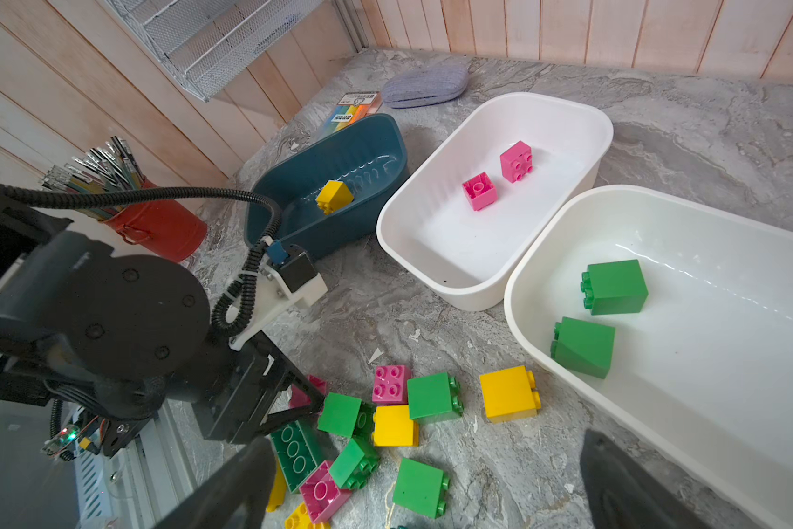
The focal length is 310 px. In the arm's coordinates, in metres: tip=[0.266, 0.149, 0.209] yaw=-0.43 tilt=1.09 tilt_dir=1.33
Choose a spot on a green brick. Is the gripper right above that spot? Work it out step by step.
Green brick: pixel (582, 342)
Going straight down, the gripper lands at: (500, 477)
Gap right in the image ≈ 0.080 m
Gap up in the image ≈ 0.083 m
Image right, in the arm's axes = (cos(yaw), sin(yaw)) = (cos(-0.43), sin(-0.43)) = (0.909, -0.417)
Image up, in the arm's axes = (-sin(yaw), cos(yaw)) = (0.417, 0.909)
Move = gap right * image right + gap up * image up = 0.080 * (0.909, -0.417) + 0.083 * (0.417, 0.909) = (0.107, 0.042) m
Goal = tip + move = (0.266, 0.149) + (0.107, 0.042) = (0.373, 0.191) m
Length of the move = sqrt(0.107^2 + 0.042^2) = 0.115 m
Lined up (within 0.02 m)? 0.115 >= 0.02, so no
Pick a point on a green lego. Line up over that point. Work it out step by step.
Green lego: pixel (613, 286)
Going straight down, the gripper lands at: (500, 477)
Gap right in the image ≈ 0.115 m
Gap up in the image ≈ 0.124 m
Image right, in the arm's axes = (cos(yaw), sin(yaw)) = (cos(-0.43), sin(-0.43)) = (0.909, -0.417)
Image up, in the arm's axes = (-sin(yaw), cos(yaw)) = (0.417, 0.909)
Move = gap right * image right + gap up * image up = 0.115 * (0.909, -0.417) + 0.124 * (0.417, 0.909) = (0.156, 0.065) m
Goal = tip + move = (0.266, 0.149) + (0.156, 0.065) = (0.422, 0.214) m
Length of the move = sqrt(0.156^2 + 0.065^2) = 0.169 m
Lined up before moving (within 0.02 m)? 0.169 >= 0.02, so no
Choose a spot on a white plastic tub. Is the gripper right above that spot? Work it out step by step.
White plastic tub: pixel (458, 247)
Going straight down, the gripper lands at: (500, 477)
Gap right in the image ≈ -0.019 m
Gap up in the image ≈ 0.219 m
Image right, in the arm's axes = (cos(yaw), sin(yaw)) = (cos(-0.43), sin(-0.43)) = (0.909, -0.417)
Image up, in the arm's axes = (-sin(yaw), cos(yaw)) = (0.417, 0.909)
Move = gap right * image right + gap up * image up = -0.019 * (0.909, -0.417) + 0.219 * (0.417, 0.909) = (0.074, 0.207) m
Goal = tip + move = (0.266, 0.149) + (0.074, 0.207) = (0.340, 0.356) m
Length of the move = sqrt(0.074^2 + 0.207^2) = 0.220 m
Lined up (within 0.02 m)? 0.220 >= 0.02, so no
